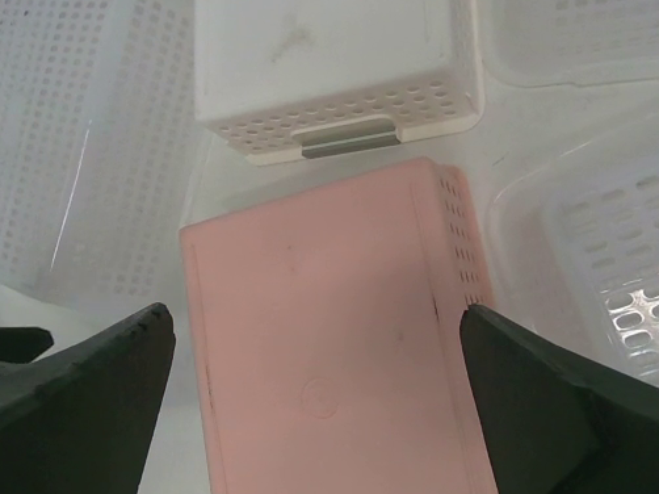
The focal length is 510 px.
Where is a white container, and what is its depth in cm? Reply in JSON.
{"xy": [336, 44], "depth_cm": 33.1}
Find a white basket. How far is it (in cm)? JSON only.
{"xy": [74, 151], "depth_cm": 42.3}
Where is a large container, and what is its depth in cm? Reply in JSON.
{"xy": [330, 291], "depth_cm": 31.8}
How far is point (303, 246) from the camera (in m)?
0.328
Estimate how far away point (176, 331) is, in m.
0.468
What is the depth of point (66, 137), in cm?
42.9
